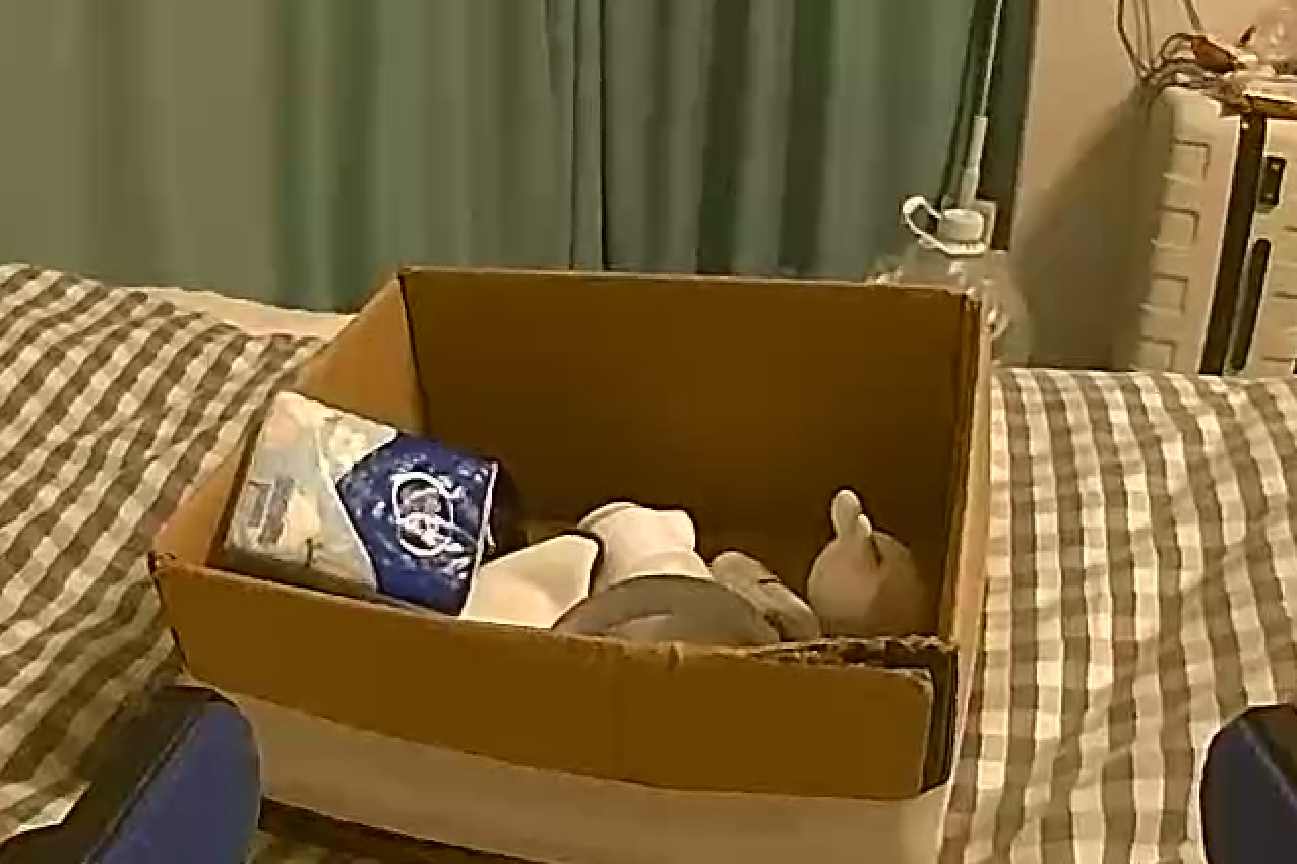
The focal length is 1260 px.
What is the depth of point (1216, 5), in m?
2.138
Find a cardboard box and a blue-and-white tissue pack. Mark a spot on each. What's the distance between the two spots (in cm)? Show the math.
Cardboard box: pixel (787, 775), depth ~ 30.4 cm
Blue-and-white tissue pack: pixel (346, 501), depth ~ 35.8 cm
Difference across the image ~ 14.3 cm
Depth difference = 35.8 - 30.4 = 5.4 cm
Total distance = sqrt(difference across the image**2 + depth difference**2) = sqrt(14.3**2 + 5.4**2) = 15.3 cm
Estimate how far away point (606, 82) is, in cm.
248.3
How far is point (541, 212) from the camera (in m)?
2.448
